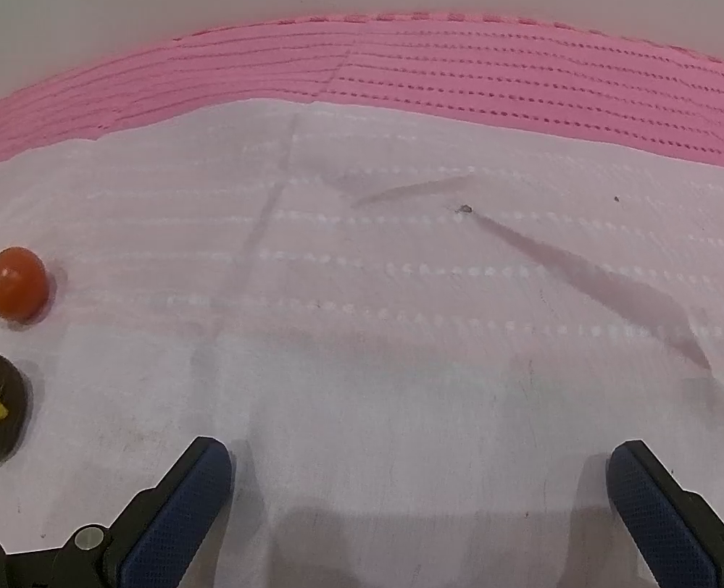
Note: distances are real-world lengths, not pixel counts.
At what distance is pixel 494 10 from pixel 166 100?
240 mm

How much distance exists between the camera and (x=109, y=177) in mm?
204

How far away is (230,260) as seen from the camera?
0.157m

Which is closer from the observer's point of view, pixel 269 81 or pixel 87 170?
pixel 87 170

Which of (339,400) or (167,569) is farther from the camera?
(339,400)

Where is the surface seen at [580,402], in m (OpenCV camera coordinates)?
(0.061, 0.031, 0.113)

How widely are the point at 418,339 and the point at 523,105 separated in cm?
15.2

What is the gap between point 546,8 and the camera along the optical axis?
26.4cm

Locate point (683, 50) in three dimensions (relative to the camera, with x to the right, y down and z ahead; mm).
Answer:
(245, -200, 245)

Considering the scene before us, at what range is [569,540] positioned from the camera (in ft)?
0.300

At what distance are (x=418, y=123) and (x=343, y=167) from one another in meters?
0.048

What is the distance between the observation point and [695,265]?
13.5cm

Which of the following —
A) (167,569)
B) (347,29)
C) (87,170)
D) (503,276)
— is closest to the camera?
(167,569)

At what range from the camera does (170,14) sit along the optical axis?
30.4cm

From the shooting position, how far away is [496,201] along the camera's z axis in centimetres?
15.3

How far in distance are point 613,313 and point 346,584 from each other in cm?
11.2

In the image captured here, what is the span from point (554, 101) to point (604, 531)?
0.208m

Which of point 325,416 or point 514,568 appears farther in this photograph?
point 325,416

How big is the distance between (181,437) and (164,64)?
0.952ft

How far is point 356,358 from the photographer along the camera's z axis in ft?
0.420

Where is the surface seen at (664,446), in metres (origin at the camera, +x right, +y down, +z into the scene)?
(0.086, 0.044, 0.101)

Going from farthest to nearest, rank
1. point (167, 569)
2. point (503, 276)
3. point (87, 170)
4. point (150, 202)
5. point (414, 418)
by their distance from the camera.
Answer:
point (87, 170) > point (150, 202) > point (503, 276) > point (414, 418) > point (167, 569)

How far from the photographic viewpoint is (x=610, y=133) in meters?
0.193
